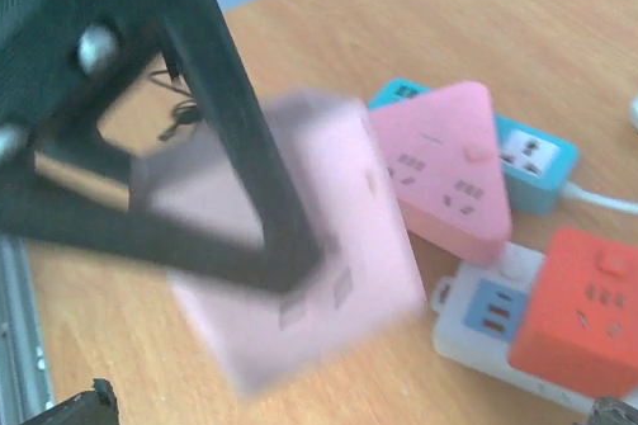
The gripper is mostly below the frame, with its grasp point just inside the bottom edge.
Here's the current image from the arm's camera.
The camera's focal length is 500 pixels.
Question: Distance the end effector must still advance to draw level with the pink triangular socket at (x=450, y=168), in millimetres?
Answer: ~232 millimetres

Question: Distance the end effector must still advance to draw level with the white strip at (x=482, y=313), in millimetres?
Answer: ~175 millimetres

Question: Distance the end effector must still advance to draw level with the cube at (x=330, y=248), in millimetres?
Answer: ~38 millimetres

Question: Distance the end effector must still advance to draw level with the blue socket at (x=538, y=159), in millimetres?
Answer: ~269 millimetres

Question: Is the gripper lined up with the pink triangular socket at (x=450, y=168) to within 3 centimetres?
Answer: no

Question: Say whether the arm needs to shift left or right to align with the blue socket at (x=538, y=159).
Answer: right

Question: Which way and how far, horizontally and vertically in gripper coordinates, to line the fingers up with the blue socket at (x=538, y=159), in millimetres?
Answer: right: 132 millimetres, down: 24 millimetres

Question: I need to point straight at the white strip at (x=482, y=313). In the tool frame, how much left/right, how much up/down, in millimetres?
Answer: right: 78 millimetres, down: 90 millimetres

